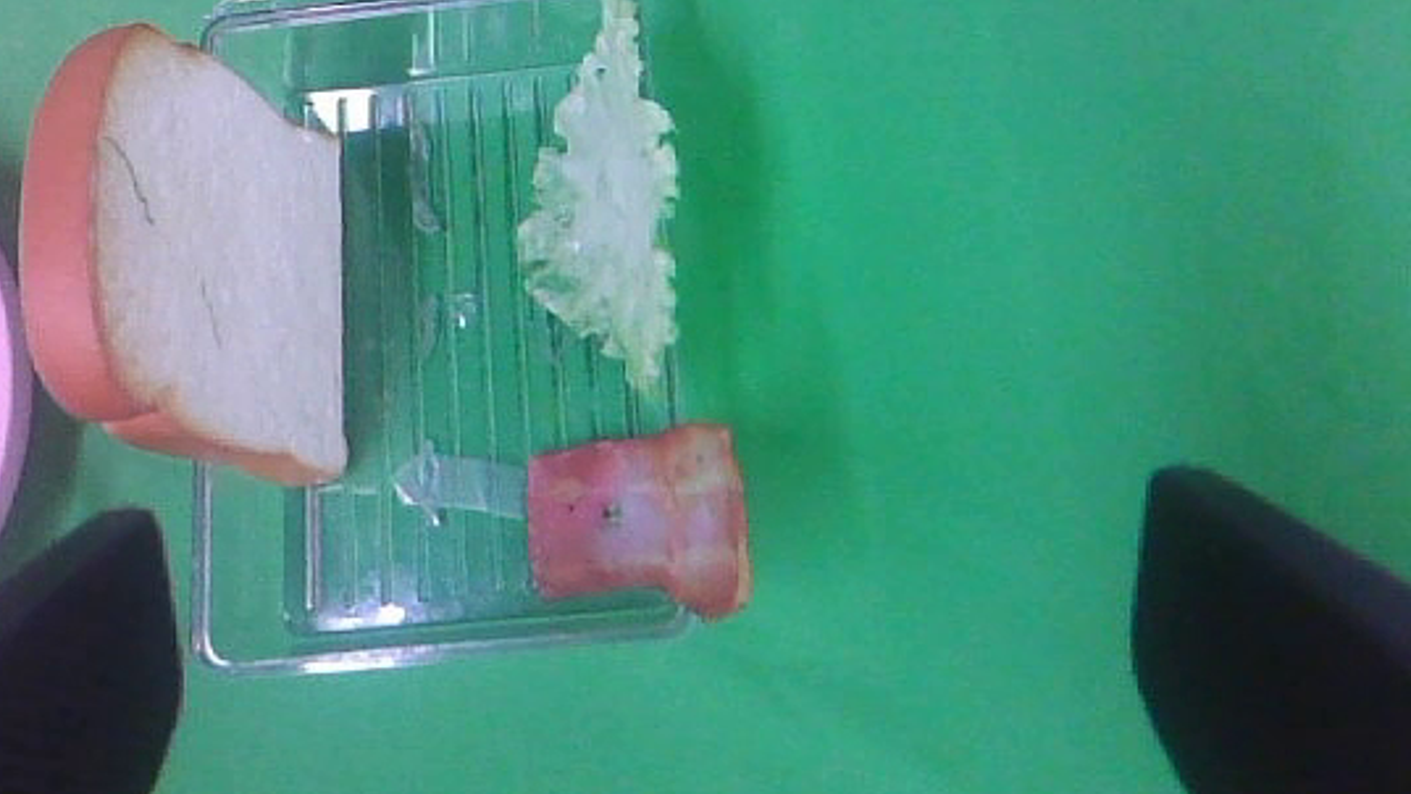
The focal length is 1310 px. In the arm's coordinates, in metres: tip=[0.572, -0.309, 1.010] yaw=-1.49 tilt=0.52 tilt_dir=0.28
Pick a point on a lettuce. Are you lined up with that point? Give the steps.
Lettuce: at (595, 261)
Spot straight below the gripper: (706, 493)
Offset right in the image: about -0.037 m
Offset up in the image: about 0.068 m
Image right, in the arm's axes = (cos(yaw), sin(yaw)) = (cos(-1.49), sin(-1.49)) = (0.081, -0.997)
Image up, in the arm's axes = (-sin(yaw), cos(yaw)) = (0.997, 0.081)
Move = offset right * image right + offset up * image up = -0.037 * (0.081, -0.997) + 0.068 * (0.997, 0.081) = (0.065, 0.042) m
Goal = tip + move = (0.572, -0.309) + (0.065, 0.042) = (0.637, -0.267) m
Length of the move = sqrt(0.065^2 + 0.042^2) = 0.077 m
Lined up (within 0.02 m)? 0.077 >= 0.02, so no
